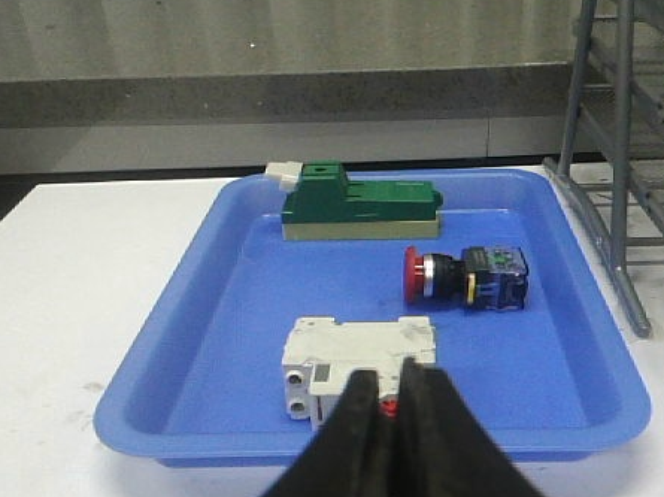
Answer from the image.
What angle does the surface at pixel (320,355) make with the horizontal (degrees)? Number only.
1
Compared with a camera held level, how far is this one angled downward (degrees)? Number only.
27
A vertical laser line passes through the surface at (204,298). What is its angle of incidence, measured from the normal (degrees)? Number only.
70
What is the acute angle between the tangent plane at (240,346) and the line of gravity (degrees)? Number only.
89
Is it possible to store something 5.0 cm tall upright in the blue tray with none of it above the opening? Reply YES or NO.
NO
